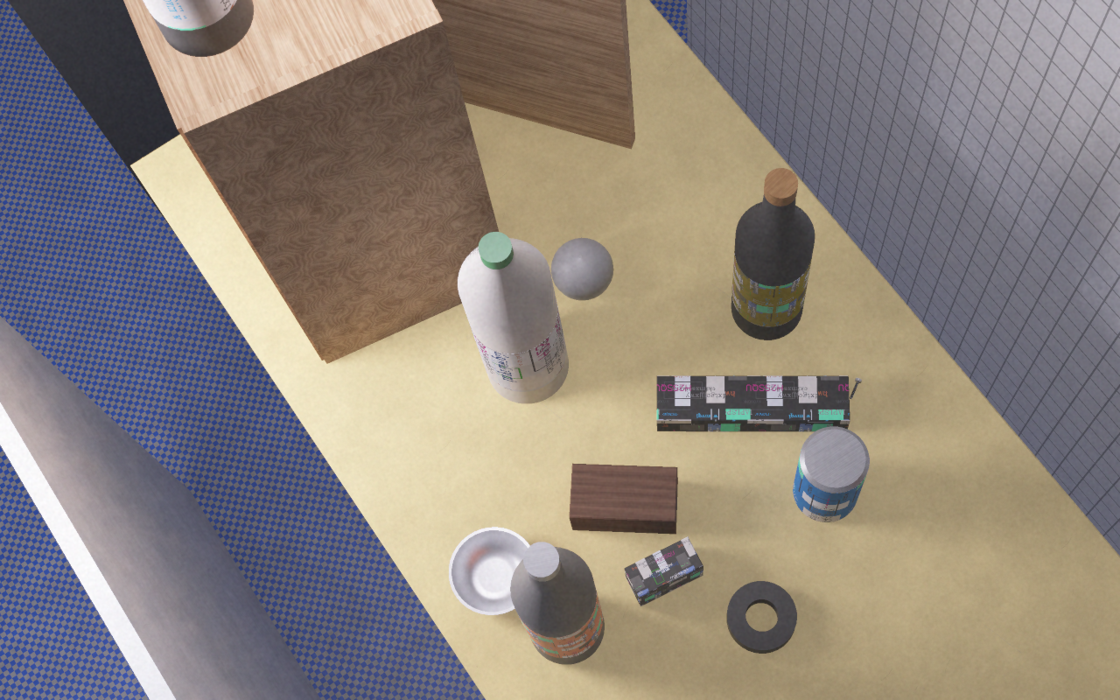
Quick check: how far is the box at pixel (664,571) from the bottle at pixel (514,318)?

~30 cm.

Quick check: how far is the ball at pixel (582,269) from the can at pixel (830,473)?

~35 cm.

Quick check: how far is the surface at (488,698) from the surface at (17,648)?

~131 cm.

Quick check: how far is the surface at (271,331) from the surface at (519,314)?

~39 cm.

Quick check: how far is the surface at (456,300) from the surface at (528,584)?

~43 cm.

Is the separation between the surface at (17,648) and the camera under 100 cm? (Y/N)

N.

In this picture, how far from the camera is the ball at pixel (582,269)?

~171 cm.

